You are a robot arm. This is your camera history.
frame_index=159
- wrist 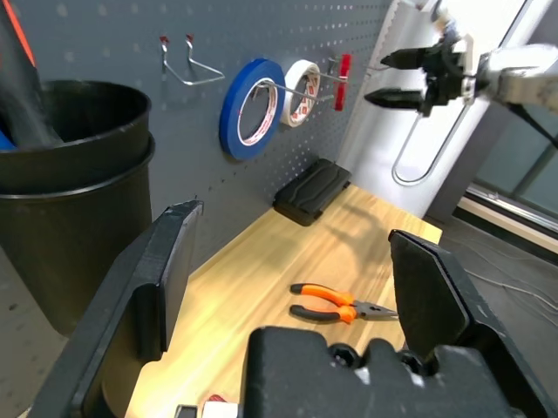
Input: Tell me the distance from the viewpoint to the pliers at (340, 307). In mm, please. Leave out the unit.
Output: 485
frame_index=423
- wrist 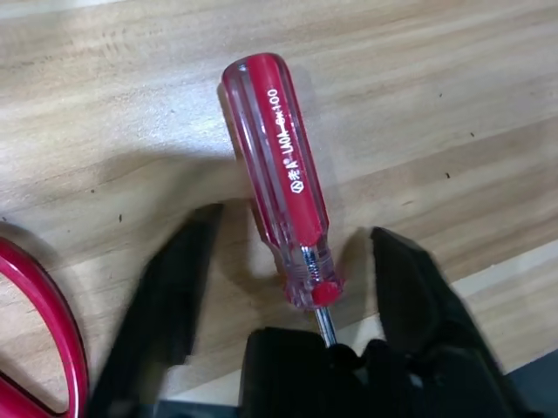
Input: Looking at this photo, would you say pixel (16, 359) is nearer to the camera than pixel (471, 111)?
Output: yep
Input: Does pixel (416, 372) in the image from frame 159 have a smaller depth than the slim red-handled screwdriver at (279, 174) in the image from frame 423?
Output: yep
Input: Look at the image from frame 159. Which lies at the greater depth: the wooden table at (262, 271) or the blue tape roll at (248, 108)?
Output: wooden table
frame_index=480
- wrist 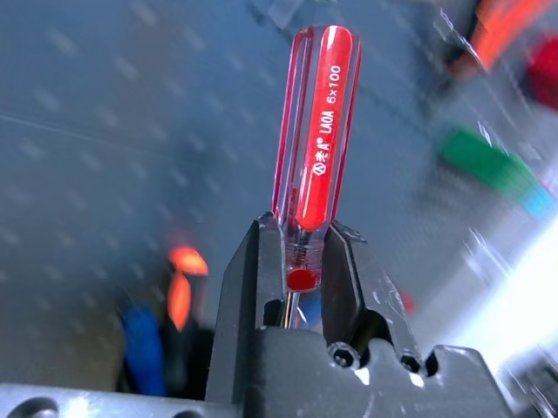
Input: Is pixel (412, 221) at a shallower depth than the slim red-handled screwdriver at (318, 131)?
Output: nope
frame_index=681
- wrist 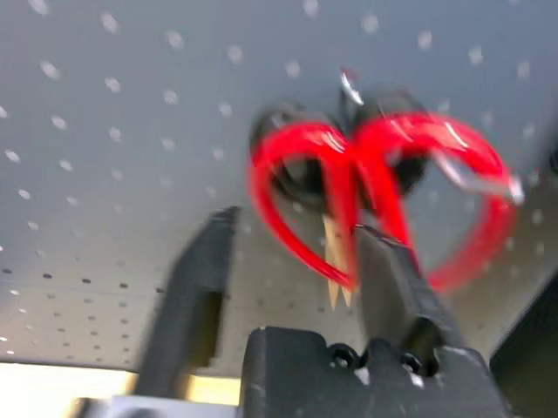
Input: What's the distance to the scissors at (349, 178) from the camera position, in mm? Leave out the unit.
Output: 108
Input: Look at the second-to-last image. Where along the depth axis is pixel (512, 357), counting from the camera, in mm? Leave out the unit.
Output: 821
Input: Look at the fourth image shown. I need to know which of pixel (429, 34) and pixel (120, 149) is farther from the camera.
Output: pixel (120, 149)
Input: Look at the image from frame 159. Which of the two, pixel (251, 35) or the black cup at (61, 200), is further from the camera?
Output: pixel (251, 35)
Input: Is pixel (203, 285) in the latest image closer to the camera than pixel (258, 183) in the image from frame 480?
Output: yep
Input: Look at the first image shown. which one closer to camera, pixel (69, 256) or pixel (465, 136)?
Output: pixel (69, 256)
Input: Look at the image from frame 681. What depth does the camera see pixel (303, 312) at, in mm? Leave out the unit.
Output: 246
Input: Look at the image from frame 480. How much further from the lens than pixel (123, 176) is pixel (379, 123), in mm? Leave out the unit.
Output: 98
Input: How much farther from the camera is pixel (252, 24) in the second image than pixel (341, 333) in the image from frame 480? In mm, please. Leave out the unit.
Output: 31
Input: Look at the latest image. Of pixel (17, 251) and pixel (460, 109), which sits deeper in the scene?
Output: pixel (17, 251)
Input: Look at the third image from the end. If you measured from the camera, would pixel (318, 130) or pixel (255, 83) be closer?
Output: pixel (255, 83)
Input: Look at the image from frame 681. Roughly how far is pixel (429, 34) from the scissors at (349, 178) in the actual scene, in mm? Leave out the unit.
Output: 67
